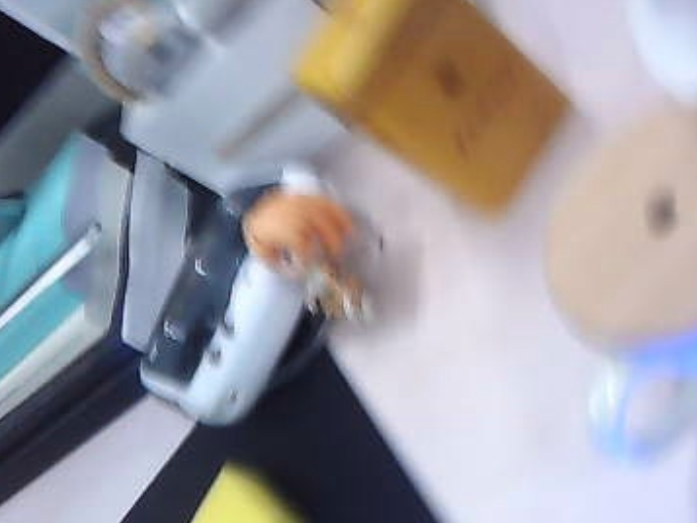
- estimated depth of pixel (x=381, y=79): 0.43 metres
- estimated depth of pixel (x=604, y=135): 0.47 metres
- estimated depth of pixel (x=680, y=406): 0.34 metres
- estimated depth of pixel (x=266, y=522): 0.47 metres
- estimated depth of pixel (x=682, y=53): 0.38 metres
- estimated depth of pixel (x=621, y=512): 0.36 metres
